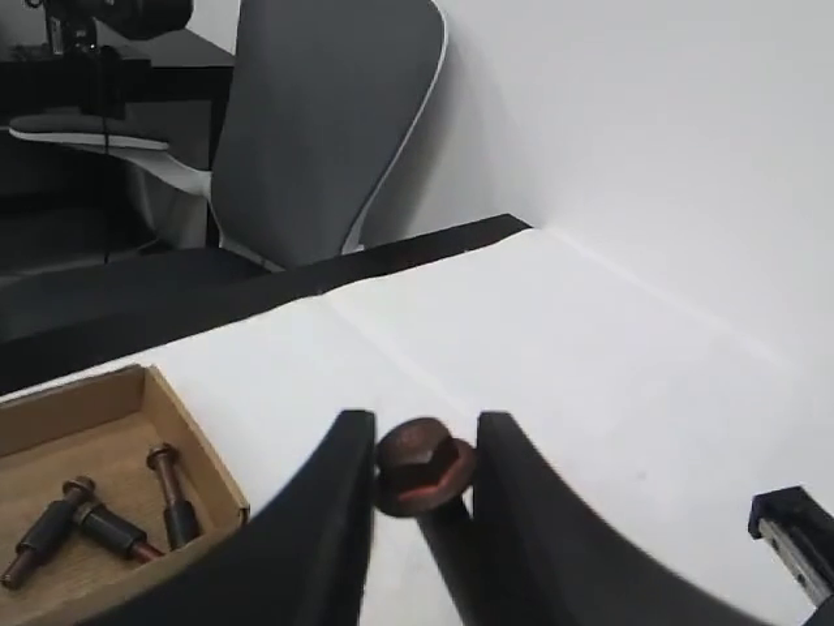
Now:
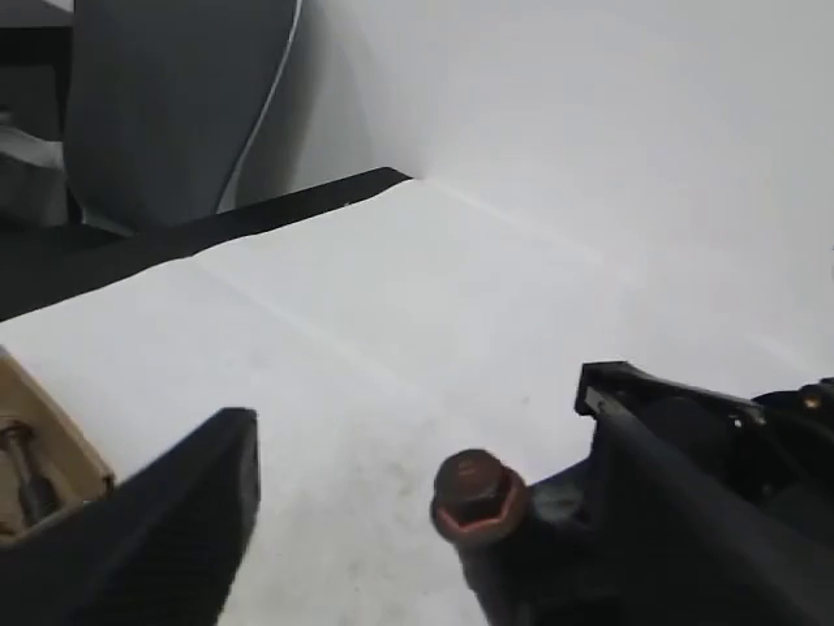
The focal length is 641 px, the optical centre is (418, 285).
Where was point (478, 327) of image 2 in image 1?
[596, 390]
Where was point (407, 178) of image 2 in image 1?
[527, 226]
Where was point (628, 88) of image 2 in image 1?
[774, 151]
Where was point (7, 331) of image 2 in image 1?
[162, 355]
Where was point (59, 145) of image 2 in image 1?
[208, 175]
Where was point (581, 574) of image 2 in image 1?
moved
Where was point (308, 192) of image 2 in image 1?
[429, 236]
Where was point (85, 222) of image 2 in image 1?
[221, 245]
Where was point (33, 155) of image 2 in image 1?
[183, 183]
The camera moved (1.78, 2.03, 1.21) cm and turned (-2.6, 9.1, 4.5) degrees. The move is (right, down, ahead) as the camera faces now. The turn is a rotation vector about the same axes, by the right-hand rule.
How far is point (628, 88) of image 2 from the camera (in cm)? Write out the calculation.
In image 1: (774, 151)
Lens distortion: small
With the camera's turn undone = (774, 151) rotated by (2.6, -9.1, -4.5) degrees = (642, 109)
Disparity in y = 109 - 88 = 21 px
Pixels from centre = 109 - 285 = -176 px
Depth = (focal length * move down - pixels from centre * move ahead) / disparity = (641 * 2.03 - (-176) * 1.21) / 21 = (1301.23 - (-212.96)) / 21 = 1514.19 / 21 = 72.1 cm
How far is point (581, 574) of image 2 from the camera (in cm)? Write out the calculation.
In image 1: it moved, so can't triangulate
Depth by eye: about 13.5 cm
